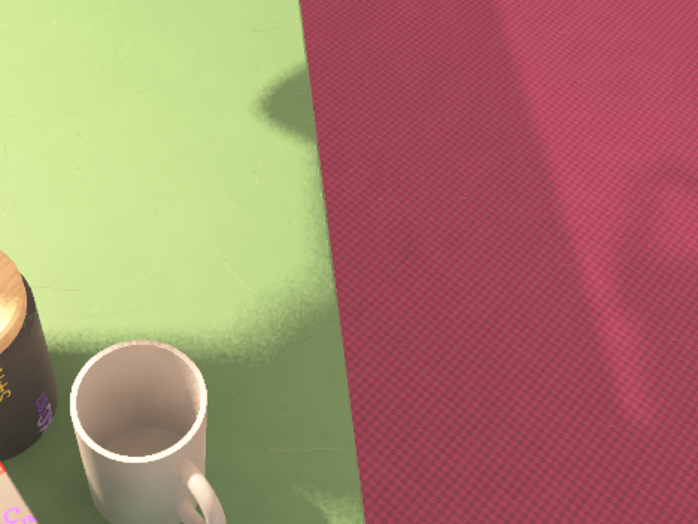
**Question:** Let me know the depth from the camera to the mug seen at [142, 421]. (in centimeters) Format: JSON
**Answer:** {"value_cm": 55.2}

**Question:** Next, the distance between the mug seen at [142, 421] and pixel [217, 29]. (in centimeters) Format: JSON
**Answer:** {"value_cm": 38.6}

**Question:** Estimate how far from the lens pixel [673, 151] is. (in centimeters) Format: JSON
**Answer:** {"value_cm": 205.0}

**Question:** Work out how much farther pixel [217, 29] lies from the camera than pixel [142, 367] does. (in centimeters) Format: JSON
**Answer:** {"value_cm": 29.1}

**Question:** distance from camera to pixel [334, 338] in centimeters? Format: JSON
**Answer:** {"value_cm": 62.2}

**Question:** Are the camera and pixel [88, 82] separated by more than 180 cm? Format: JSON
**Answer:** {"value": false}

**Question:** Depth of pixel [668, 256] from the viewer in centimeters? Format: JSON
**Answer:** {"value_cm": 187.4}

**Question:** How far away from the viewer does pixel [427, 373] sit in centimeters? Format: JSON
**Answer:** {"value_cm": 163.5}

